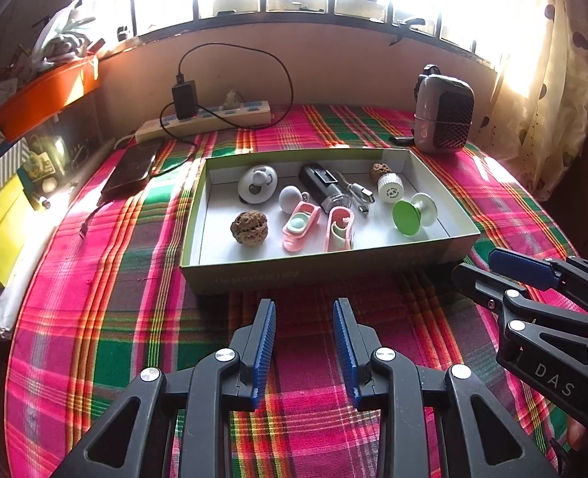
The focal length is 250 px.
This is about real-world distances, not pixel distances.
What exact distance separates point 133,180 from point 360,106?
1.623ft

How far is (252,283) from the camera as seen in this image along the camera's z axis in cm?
17.1

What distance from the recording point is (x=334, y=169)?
0.281 meters

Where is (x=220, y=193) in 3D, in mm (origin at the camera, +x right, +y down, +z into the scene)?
(-79, -49, 260)

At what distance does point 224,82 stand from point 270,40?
0.131m

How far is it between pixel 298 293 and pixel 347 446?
11.2 cm

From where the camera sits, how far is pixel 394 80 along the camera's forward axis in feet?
1.564

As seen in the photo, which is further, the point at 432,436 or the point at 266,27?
the point at 266,27

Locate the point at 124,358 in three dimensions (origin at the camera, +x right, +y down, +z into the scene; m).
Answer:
(-0.124, 0.085, 0.138)

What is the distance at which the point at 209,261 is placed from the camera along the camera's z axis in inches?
7.75

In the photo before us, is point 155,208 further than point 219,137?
No

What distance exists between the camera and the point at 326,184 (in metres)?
0.235

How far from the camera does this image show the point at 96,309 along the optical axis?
0.534 feet

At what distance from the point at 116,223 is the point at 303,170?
0.218 meters

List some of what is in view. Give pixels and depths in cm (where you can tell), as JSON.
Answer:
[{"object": "white cap", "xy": [390, 188], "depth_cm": 24.0}, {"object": "black cylinder", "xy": [324, 187], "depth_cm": 23.5}, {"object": "USB cable", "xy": [361, 195]}, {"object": "brown walnut", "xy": [249, 228], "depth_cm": 19.3}, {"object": "white round gadget", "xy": [258, 184], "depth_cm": 24.0}, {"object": "shallow cardboard box", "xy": [324, 269], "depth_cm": 17.0}]

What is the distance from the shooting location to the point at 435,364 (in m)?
0.138

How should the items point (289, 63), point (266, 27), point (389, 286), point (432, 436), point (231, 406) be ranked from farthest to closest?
1. point (289, 63)
2. point (266, 27)
3. point (389, 286)
4. point (432, 436)
5. point (231, 406)

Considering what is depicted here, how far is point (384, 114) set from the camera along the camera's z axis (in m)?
0.486
